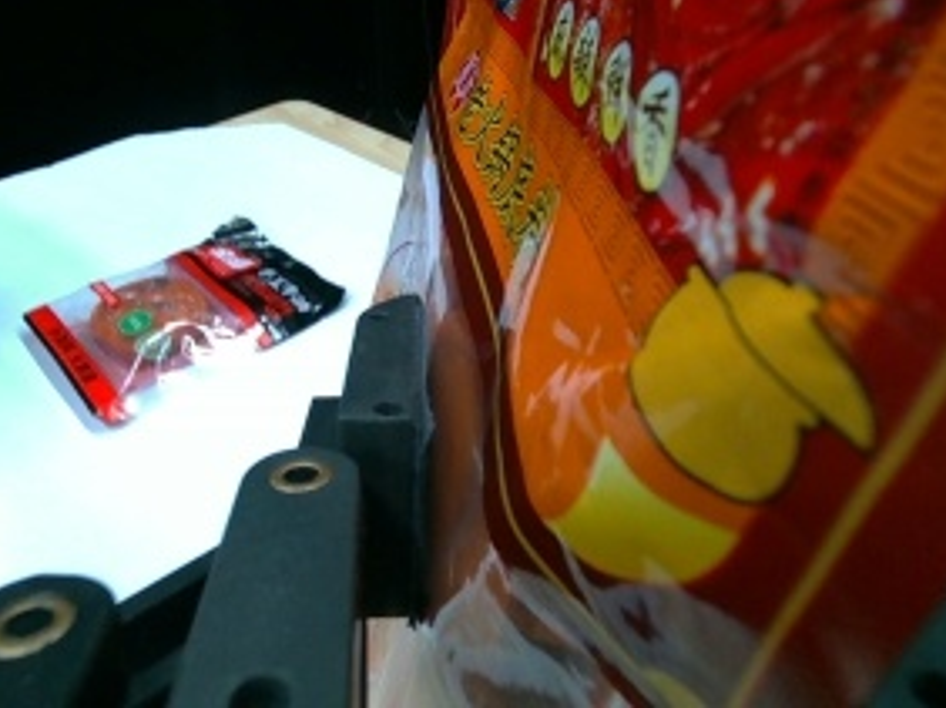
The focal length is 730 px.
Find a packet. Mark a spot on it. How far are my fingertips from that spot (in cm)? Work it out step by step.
Where the fingertips would meet: pixel (489, 348), depth ≈ 11.2 cm
Packet: pixel (226, 296), depth ≈ 41.5 cm
Forward = object depth - fingertip depth = 41.5 - 11.2 = 30.3 cm
Right of the fingertips ≈ -12.5 cm
Down from the fingertips ≈ -1.1 cm
Straight-line distance = sqrt(forward^2 + right^2 + down^2) = sqrt(30.3^2 + (-12.5)^2 + (-1.1)^2) = 32.8 cm
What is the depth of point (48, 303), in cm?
40.3
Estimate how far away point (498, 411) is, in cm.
8.1
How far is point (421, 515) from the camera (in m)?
0.09
